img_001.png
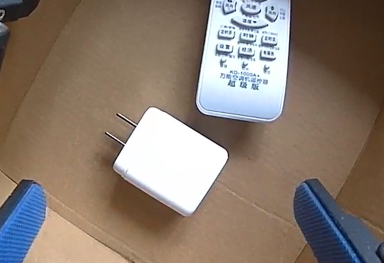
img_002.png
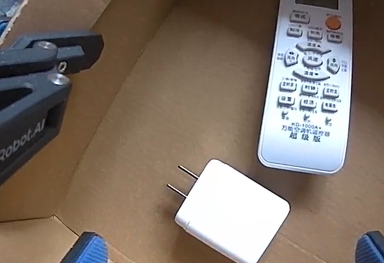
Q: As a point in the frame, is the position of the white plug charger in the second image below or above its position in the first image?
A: Below
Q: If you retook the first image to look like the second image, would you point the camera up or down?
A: Up
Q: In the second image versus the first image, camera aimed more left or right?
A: Left
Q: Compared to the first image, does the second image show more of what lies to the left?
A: Yes
